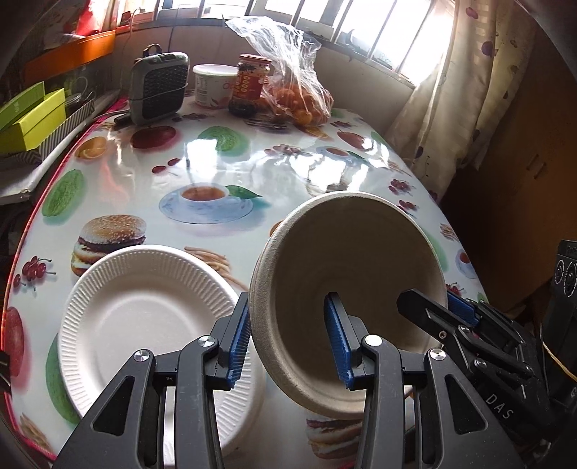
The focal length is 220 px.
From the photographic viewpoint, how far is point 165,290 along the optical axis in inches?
5.91

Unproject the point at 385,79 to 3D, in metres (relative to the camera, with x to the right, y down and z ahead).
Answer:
(0.351, -0.580, 0.575)

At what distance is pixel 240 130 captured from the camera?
14.14 inches

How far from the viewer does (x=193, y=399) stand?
48mm

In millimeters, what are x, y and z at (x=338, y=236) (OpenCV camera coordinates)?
(33, -4, 138)

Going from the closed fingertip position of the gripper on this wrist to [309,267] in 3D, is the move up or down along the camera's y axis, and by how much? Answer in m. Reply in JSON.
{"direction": "up", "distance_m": 0.019}

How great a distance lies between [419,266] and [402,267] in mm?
13

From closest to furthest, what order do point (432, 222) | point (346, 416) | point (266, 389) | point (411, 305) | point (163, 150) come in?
point (346, 416) → point (411, 305) → point (266, 389) → point (163, 150) → point (432, 222)

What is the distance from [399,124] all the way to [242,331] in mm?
881

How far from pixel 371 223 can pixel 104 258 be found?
209mm

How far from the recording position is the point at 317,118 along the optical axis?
43.8 cm

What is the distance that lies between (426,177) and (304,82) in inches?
18.06

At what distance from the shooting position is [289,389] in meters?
0.082

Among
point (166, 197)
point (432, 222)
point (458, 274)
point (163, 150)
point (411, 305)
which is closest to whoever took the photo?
point (411, 305)

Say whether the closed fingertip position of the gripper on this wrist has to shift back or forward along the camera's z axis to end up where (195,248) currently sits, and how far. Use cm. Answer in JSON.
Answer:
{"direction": "forward", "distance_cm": 7.3}

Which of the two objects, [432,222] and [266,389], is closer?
[266,389]

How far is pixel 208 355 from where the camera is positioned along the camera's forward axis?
71 millimetres

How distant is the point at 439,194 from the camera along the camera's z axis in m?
0.579

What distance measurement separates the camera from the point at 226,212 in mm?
240

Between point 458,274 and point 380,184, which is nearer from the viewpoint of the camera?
point 458,274

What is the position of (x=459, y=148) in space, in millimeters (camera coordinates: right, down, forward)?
(524, -285, 475)

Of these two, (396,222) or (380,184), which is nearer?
(396,222)

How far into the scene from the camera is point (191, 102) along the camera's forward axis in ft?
1.301

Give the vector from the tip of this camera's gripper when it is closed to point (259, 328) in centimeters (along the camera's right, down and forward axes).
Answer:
(-1.1, 0.1, -4.3)

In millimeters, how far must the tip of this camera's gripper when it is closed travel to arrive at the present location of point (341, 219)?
59

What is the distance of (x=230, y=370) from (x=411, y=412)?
216 millimetres

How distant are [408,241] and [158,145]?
0.350 m
